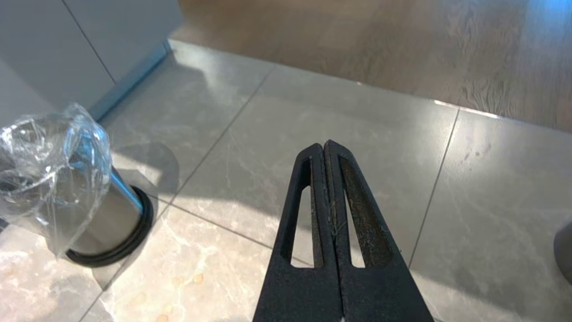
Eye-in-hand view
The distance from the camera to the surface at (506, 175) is 830 mm.
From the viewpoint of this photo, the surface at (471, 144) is 894 mm away.
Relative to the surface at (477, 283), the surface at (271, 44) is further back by 550 mm.
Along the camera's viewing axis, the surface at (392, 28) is 1224 mm out.
